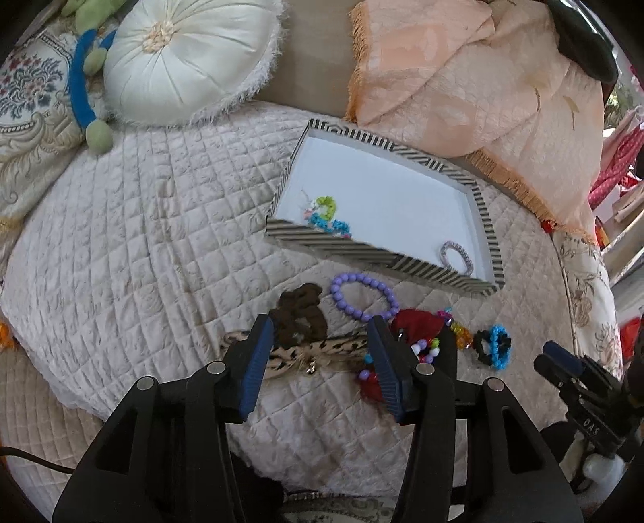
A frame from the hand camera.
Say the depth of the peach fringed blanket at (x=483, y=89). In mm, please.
319 millimeters
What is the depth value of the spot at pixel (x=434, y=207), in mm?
367 millimeters
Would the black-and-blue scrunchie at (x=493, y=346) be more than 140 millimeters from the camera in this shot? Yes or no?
yes
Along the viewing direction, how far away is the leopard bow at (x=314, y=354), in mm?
205 millimeters
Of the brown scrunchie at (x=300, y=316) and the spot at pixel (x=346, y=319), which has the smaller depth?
the brown scrunchie at (x=300, y=316)
